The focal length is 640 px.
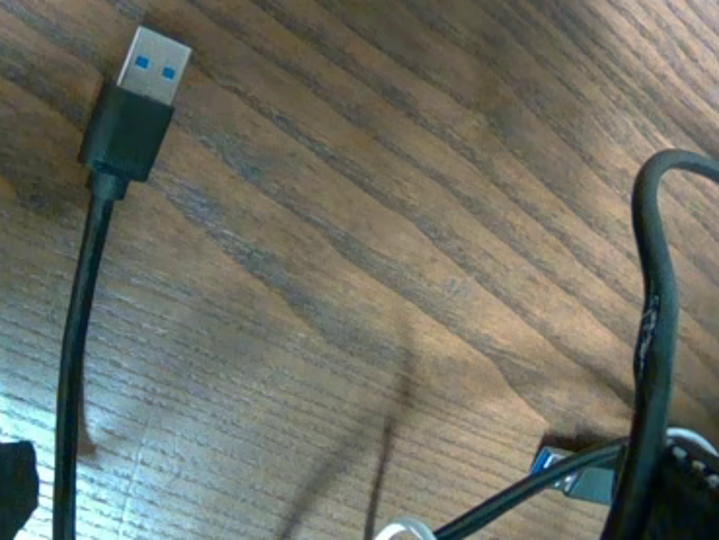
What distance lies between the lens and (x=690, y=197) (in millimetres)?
199

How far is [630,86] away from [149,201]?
13.6 centimetres

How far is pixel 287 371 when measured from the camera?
16.0 cm

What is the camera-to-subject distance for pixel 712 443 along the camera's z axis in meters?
0.227

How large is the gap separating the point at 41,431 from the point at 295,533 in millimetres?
71

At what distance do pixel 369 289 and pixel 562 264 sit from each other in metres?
0.060

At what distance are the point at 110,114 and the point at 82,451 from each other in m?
0.078

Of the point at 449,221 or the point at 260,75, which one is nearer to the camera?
the point at 260,75

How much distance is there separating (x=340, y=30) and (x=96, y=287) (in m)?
0.081

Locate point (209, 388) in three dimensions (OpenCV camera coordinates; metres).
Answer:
(-0.037, 0.029, 0.154)

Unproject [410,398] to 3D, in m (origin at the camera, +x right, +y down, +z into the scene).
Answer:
(0.014, 0.035, 0.176)

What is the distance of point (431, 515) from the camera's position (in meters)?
0.187

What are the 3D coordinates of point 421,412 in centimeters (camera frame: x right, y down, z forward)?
(1.7, 3.9, 17.8)

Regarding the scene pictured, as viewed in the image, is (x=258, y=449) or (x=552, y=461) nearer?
(x=258, y=449)

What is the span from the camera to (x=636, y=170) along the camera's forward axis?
0.189m

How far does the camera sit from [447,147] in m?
0.164

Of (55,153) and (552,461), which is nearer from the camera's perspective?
(55,153)

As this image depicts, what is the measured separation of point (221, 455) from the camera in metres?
0.158

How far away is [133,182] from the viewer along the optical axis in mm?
136

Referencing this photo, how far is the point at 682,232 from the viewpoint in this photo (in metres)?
0.201

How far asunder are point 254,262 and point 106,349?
39mm

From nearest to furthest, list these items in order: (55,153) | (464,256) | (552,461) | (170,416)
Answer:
(55,153), (170,416), (464,256), (552,461)

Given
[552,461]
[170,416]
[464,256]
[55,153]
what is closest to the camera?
[55,153]
